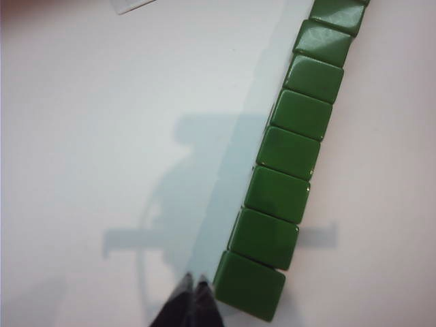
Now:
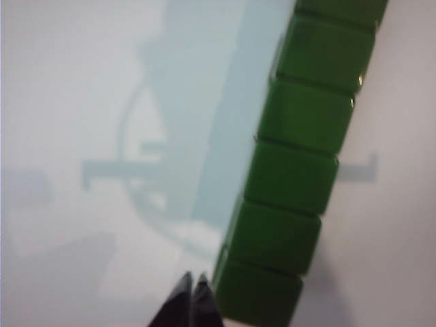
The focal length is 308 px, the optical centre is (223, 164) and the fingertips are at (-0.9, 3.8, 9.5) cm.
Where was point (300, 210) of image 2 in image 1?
[283, 218]
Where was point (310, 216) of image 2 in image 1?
[291, 223]
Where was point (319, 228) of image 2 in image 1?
[297, 235]
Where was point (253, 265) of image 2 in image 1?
[248, 258]
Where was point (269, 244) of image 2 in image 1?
[261, 243]
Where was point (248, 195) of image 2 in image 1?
[247, 203]
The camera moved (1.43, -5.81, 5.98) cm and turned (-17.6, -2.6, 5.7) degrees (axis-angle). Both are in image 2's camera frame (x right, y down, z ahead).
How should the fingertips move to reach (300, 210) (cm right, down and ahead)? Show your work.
In image 1: (283, 218)
Lens distortion: small
Without the rotation = (283, 218) rotated by (17.6, 2.6, -5.7) degrees = (298, 116)
Disparity in y = 116 - 210 = -94 px
Pixels from centre = 116 - 164 = -48 px
Depth = (focal length * move down - pixels from centre * move ahead) / disparity = (308 * (-5.81) - (-48) * 5.98) / (-94) = (-1789.48 - (-287.04)) / (-94) = -1502.44 / (-94) = 16.0 cm
Right of the camera = (x - centre x) * depth / focal length = (300 - 223) * 16.0 / 308 = 4.0 cm
Down from the camera = (y - centre y) * depth / focal length = (210 - 164) * 16.0 / 308 = 2.4 cm
From the fingertips = (right, down, depth) - fingertips = (4.0, 2.4, 16.0) - (-0.9, 3.8, 9.5) = (4.9, -1.4, 6.5) cm
Is that point where the fingertips would close? no
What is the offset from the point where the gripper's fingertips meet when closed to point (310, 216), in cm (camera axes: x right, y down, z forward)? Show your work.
In image 1: (291, 223)
Lens distortion: small
Without the rotation = (291, 223) rotated by (17.6, 2.6, -5.7) degrees = (306, 120)
Disparity in y = 120 - 216 = -96 px
Pixels from centre = 120 - 164 = -44 px
Depth = (focal length * move down - pixels from centre * move ahead) / disparity = (308 * (-5.81) - (-44) * 5.98) / (-96) = (-1789.48 - (-263.12)) / (-96) = -1526.36 / (-96) = 15.9 cm
Right of the camera = (x - centre x) * depth / focal length = (310 - 223) * 15.9 / 308 = 4.5 cm
Down from the camera = (y - centre y) * depth / focal length = (216 - 164) * 15.9 / 308 = 2.7 cm
From the fingertips = (right, down, depth) - fingertips = (4.5, 2.7, 15.9) - (-0.9, 3.8, 9.5) = (5.4, -1.1, 6.4) cm
Is that point where the fingertips would close? no
